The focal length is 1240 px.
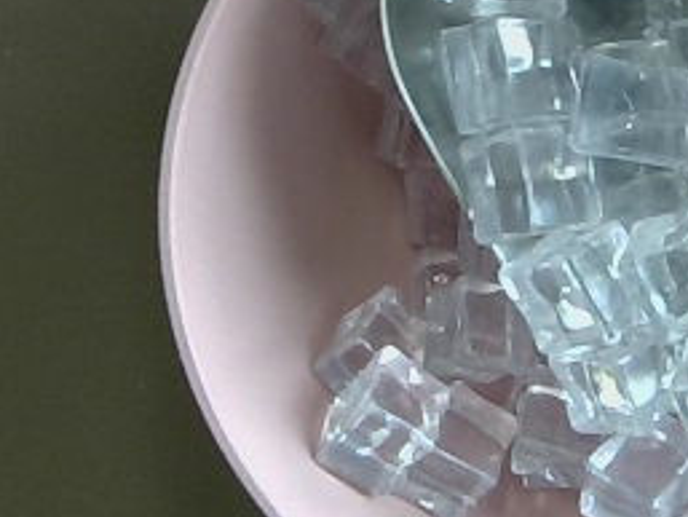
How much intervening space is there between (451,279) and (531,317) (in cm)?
5.1

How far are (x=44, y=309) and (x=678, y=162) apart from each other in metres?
0.20

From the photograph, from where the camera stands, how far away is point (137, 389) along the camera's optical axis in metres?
0.38

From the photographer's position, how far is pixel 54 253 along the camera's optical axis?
380 mm

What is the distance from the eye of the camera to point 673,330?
0.26m

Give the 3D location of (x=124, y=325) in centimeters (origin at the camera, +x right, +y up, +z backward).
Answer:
(-6.4, -1.9, -37.9)

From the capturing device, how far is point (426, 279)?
0.33m

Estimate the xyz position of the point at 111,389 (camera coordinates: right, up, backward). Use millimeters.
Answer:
(-67, -38, -382)

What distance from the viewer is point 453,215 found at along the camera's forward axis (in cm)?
32.4

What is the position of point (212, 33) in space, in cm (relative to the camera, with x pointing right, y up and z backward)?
(-2.7, 4.8, -26.3)

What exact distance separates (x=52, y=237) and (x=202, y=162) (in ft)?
0.39

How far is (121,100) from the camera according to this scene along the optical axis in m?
0.37

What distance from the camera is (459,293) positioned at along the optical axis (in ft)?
0.98

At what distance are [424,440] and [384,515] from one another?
0.02 meters

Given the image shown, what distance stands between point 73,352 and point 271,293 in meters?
0.10

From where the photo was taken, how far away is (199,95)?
0.883ft

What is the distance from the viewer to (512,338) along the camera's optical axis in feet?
0.97

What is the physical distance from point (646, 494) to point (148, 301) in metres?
0.17
